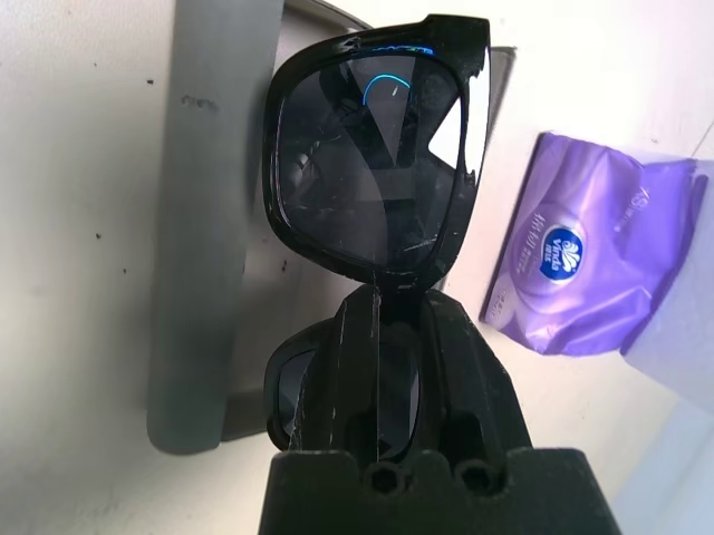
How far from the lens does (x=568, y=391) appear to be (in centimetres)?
42.9

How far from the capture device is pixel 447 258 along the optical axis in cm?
11.4

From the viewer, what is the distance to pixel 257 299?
168mm

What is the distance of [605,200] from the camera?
20.8 cm

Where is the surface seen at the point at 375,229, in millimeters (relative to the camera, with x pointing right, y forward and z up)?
(5, 112, 9)

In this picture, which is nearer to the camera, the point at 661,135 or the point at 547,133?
the point at 547,133

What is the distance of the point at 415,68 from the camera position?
0.100 metres

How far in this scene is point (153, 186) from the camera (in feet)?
0.430

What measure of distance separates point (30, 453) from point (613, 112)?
0.331 meters

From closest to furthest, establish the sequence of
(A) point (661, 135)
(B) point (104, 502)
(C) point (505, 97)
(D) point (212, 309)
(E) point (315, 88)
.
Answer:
(E) point (315, 88)
(D) point (212, 309)
(B) point (104, 502)
(C) point (505, 97)
(A) point (661, 135)

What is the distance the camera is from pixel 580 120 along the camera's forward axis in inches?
9.89

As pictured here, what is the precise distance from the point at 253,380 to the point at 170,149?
10.3 centimetres

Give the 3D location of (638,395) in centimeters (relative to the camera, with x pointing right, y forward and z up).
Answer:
(39.6, 61.1, -18.5)

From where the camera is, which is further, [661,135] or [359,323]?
[661,135]

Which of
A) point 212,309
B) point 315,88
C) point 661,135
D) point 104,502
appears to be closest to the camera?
point 315,88

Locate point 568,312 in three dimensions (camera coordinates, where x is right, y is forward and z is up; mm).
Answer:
(110, 227, -26)

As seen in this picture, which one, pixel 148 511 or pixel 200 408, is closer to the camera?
pixel 200 408

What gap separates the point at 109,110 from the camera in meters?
0.117

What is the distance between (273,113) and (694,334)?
22.0 centimetres

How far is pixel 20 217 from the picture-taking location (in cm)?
11.5

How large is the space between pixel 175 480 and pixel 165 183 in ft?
0.432

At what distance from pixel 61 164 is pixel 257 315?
0.083m

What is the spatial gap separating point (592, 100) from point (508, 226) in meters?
0.087
